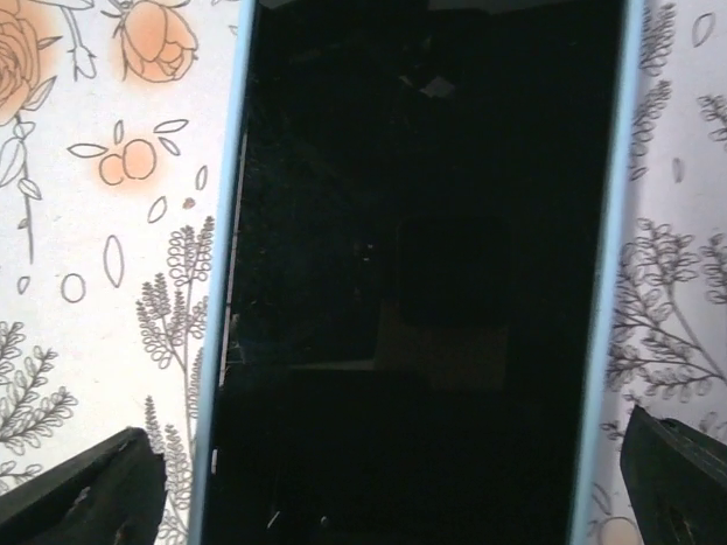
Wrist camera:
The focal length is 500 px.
Using depth, how far is point 504,232 from the phone near 419,283? (Unit: centimetres) Format: JSON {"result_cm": 2.0}
What depth would a depth sensor at the camera report for the phone near 419,283? (Unit: centimetres) Format: JSON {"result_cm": 10.2}
What's the camera depth reading for point 558,285? (Unit: centimetres) Format: JSON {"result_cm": 9.9}
